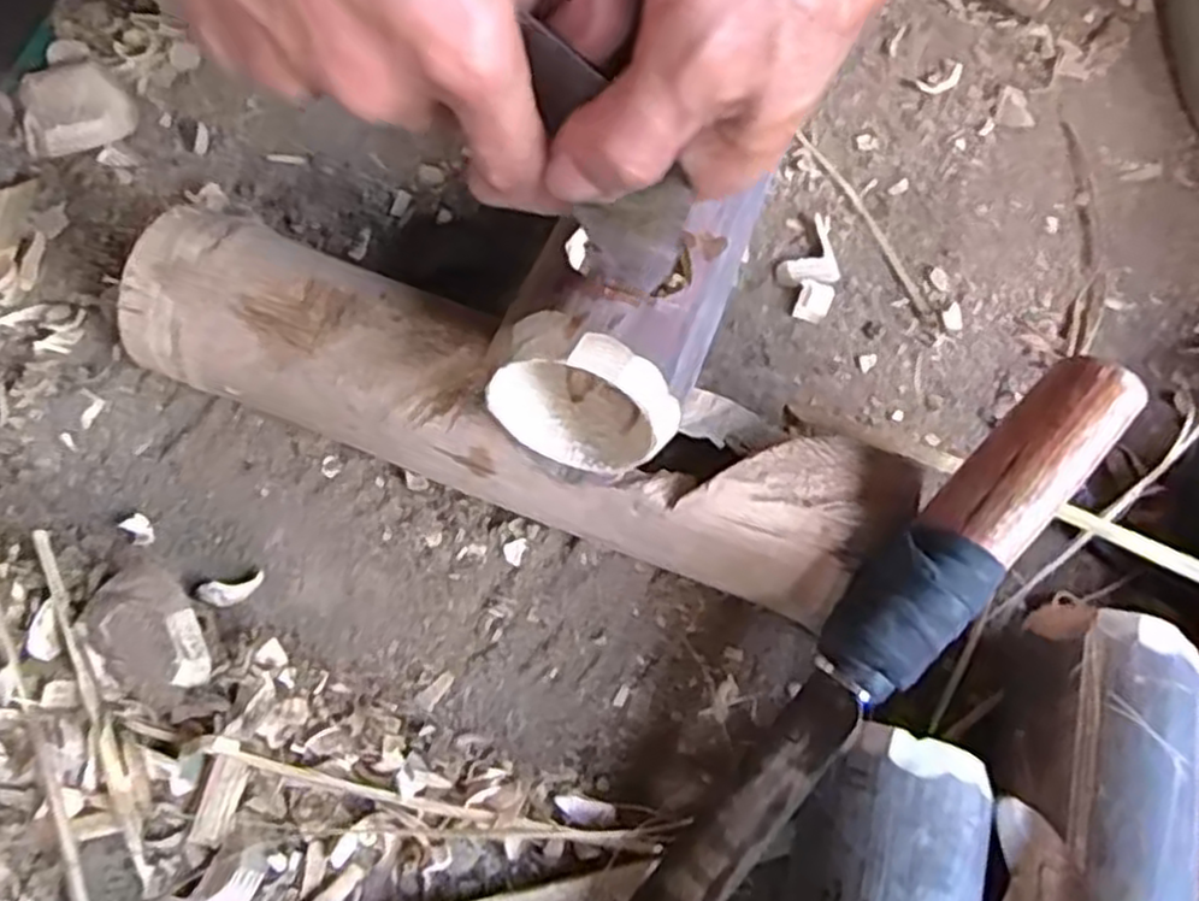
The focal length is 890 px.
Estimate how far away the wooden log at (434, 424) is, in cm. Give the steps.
Edges: (128, 255), (873, 546)
Actual size ≈ 31.9 cm
Size in pixels = √((873 - 128)² + (546 - 255)²) = 800 px
Distance from the camera = focal length · actual size / size in pixels = 890 · 31.9 / 800 = 35.5 cm
